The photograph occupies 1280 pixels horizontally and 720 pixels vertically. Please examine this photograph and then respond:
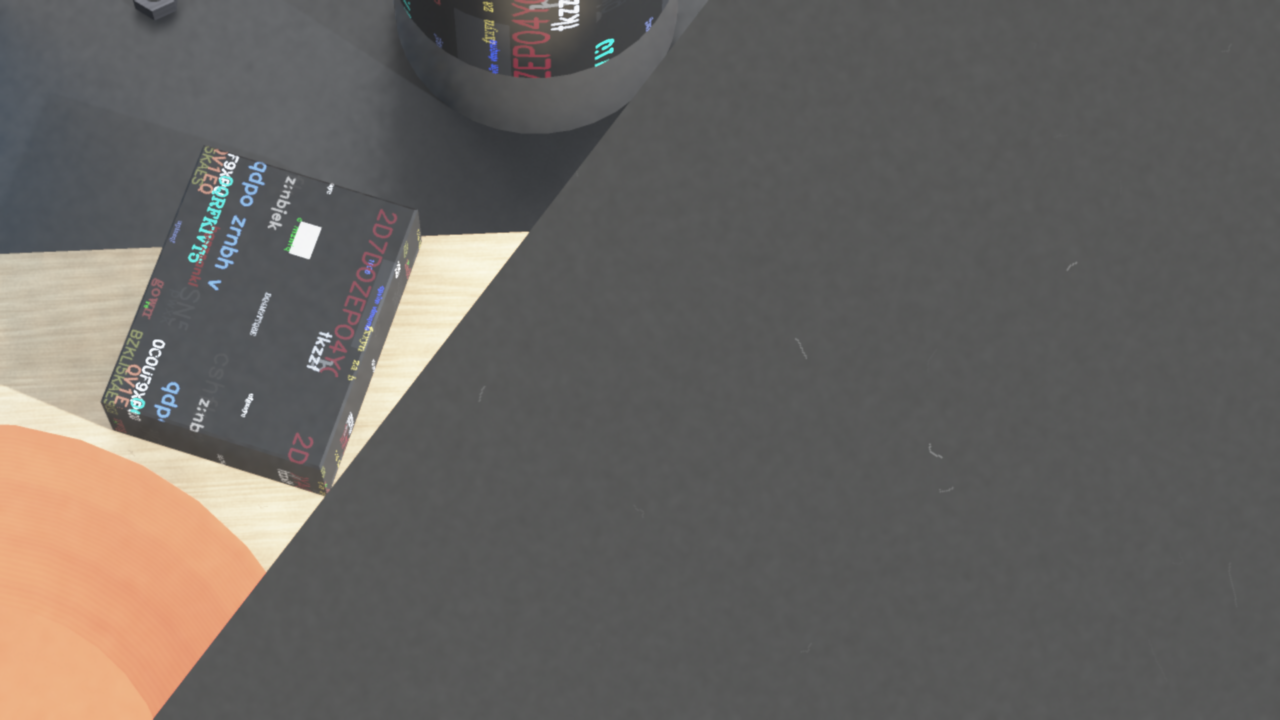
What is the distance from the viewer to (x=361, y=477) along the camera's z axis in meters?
0.36

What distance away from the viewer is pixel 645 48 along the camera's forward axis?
91.1cm

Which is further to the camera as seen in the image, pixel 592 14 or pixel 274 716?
pixel 592 14

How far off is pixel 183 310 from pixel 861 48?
52.1cm

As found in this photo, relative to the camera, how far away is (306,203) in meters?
0.89

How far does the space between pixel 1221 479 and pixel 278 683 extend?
115 mm

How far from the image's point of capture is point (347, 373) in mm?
874

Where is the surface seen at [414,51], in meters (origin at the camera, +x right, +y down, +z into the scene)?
(-0.068, -0.094, 0.921)

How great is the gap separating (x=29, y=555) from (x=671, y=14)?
250 millimetres

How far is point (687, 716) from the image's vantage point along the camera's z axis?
0.35m

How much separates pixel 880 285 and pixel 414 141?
567mm

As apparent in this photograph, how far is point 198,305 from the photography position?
88.1cm

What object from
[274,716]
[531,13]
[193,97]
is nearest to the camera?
[274,716]

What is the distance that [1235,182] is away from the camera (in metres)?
0.38

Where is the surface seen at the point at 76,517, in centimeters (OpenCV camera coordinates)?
(-16.1, 4.5, 87.0)

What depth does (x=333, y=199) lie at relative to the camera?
2.929 ft

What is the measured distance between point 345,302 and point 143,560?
0.09 meters

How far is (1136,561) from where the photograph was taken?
0.36 m

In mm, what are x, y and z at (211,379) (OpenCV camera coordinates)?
(-123, 6, 873)

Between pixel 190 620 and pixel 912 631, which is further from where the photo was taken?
pixel 190 620

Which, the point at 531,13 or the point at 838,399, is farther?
the point at 531,13

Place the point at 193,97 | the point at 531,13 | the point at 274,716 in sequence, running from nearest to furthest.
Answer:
the point at 274,716 → the point at 531,13 → the point at 193,97
